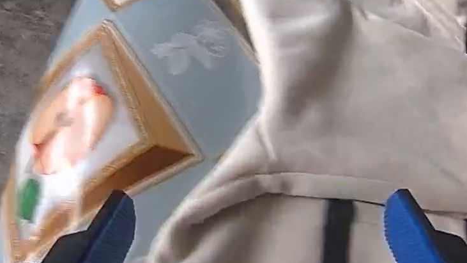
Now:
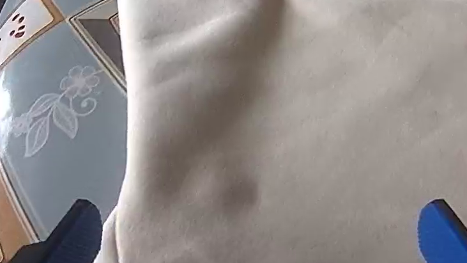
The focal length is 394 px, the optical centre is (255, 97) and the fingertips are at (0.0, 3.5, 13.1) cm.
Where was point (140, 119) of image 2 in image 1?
[276, 67]
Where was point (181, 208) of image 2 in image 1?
[301, 124]
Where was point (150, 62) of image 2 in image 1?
[275, 32]
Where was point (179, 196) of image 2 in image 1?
[300, 117]
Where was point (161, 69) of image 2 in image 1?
[285, 39]
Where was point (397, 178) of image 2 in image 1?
[414, 141]
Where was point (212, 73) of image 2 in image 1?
[315, 50]
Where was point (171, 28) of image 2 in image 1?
[287, 13]
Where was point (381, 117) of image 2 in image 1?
[405, 104]
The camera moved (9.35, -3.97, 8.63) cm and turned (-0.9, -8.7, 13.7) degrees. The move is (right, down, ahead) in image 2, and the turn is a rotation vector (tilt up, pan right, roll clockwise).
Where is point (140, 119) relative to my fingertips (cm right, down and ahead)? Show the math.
Same point in image 1: (276, 67)
Lens distortion: small
Corrected for the turn = (276, 67) rotated by (0.9, 8.7, -13.7) degrees = (328, 49)
Parallax in x = 328 - 140 = 188 px
Pixels from centre = 328 - 255 = 73 px
Depth = (focal length * move right - pixels from centre * move ahead) / parallax = (394 * 9.35 - 73 * 8.63) / 188 = (3683.9 - 629.99) / 188 = 3053.91 / 188 = 16.2 cm
Right of the camera ~ -4.9 cm
Down from the camera ~ 1.0 cm
From the fingertips = (right, down, depth) - fingertips = (-4.9, 1.0, 16.2) - (0.0, 3.5, 13.1) = (-4.9, -2.5, 3.1) cm
Between the fingers? no
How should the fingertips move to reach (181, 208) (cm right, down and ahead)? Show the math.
Same point in image 1: (301, 124)
Lens distortion: small
Corrected for the turn = (301, 124) rotated by (0.9, 8.7, -13.7) degrees = (367, 99)
Parallax in x = 367 - 181 = 186 px
Pixels from centre = 367 - 255 = 112 px
Depth = (focal length * move right - pixels from centre * move ahead) / parallax = (394 * 9.35 - 112 * 8.63) / 186 = (3683.9 - 966.56) / 186 = 2717.34 / 186 = 14.6 cm
Right of the camera ~ -2.9 cm
Down from the camera ~ 4.3 cm
From the fingertips = (right, down, depth) - fingertips = (-2.9, 4.3, 14.6) - (0.0, 3.5, 13.1) = (-2.9, 0.8, 1.5) cm
Between the fingers? maybe
